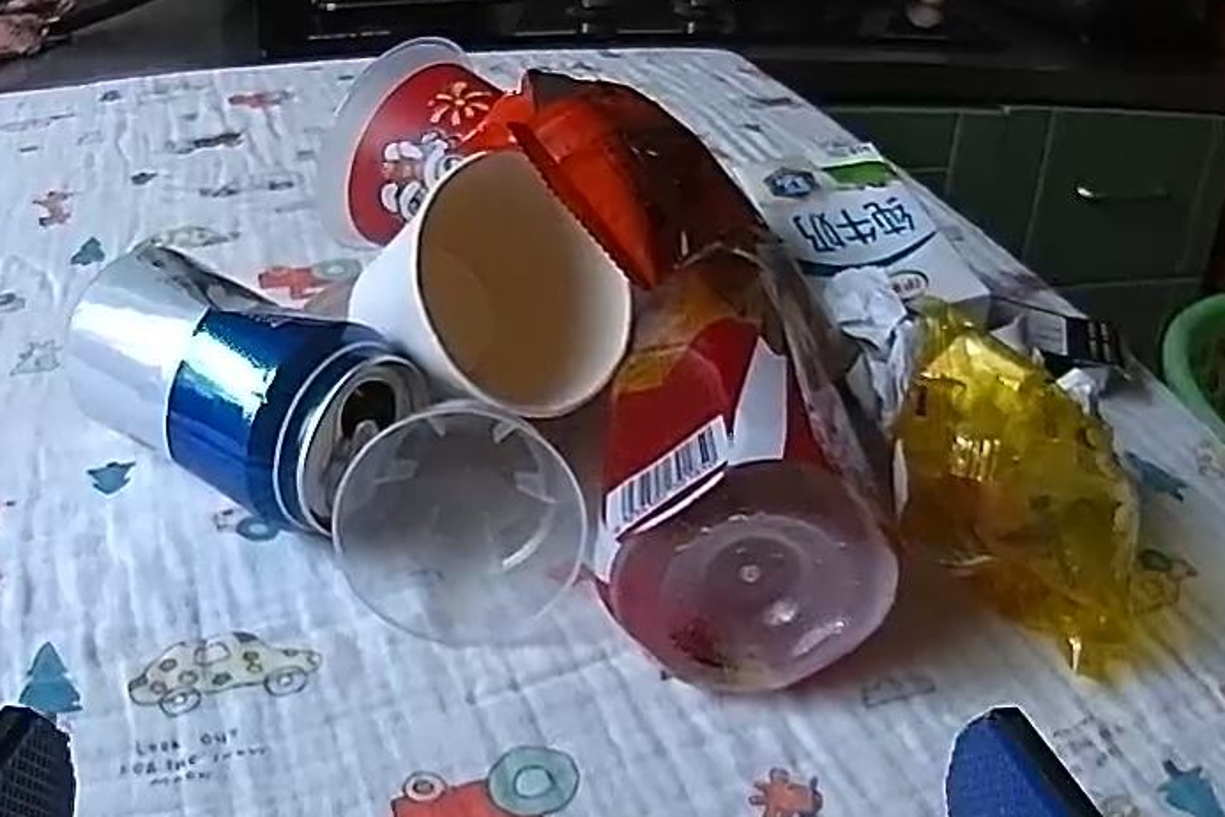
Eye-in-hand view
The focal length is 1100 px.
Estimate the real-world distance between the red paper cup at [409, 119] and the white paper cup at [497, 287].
About 11.1 centimeters
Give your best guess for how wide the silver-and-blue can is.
About 5.3 centimeters
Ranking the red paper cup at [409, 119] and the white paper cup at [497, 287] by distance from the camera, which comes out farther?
The red paper cup
